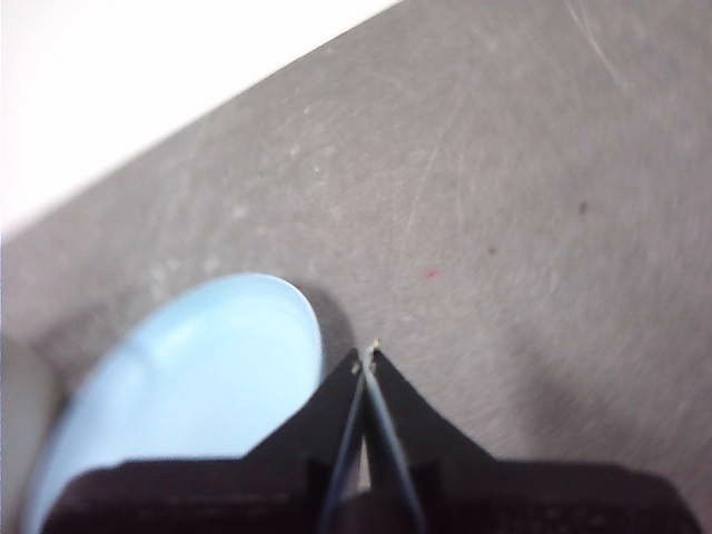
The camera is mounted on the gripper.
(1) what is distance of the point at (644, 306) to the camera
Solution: Around 8.7 in
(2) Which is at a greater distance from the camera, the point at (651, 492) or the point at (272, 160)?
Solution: The point at (272, 160)
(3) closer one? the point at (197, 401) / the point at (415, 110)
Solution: The point at (197, 401)
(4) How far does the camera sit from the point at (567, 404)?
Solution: Around 8.2 in
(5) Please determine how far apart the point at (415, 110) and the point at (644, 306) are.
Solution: Around 11.1 in
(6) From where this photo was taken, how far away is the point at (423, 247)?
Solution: Around 12.4 in
